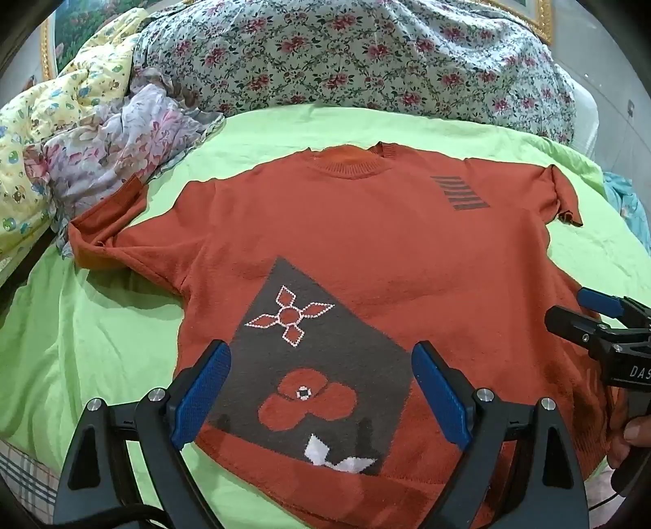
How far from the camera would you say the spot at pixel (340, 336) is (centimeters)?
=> 20.0 centimeters.
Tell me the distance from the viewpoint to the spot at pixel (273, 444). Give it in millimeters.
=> 147 millimeters.
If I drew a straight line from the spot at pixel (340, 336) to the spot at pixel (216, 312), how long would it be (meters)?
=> 0.114 meters.
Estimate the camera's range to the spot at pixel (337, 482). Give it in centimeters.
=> 12.6 centimeters.
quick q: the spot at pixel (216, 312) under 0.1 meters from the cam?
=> No.
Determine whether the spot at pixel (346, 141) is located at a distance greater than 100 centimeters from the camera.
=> No.
